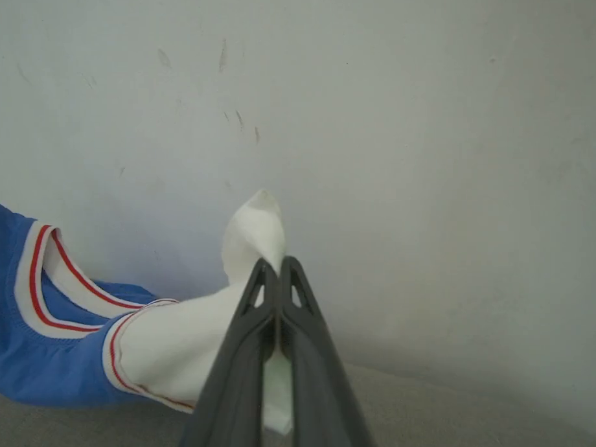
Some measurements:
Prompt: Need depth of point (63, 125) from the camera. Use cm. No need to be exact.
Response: Approximately 37 centimeters.

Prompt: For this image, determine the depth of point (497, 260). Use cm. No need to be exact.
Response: Approximately 33 centimeters.

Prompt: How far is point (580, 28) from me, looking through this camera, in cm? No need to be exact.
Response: Approximately 23 centimeters.

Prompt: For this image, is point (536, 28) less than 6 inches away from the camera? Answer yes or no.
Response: No.

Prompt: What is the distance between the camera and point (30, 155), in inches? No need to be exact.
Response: Approximately 16 inches.

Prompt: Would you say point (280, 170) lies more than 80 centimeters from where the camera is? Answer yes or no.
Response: No.

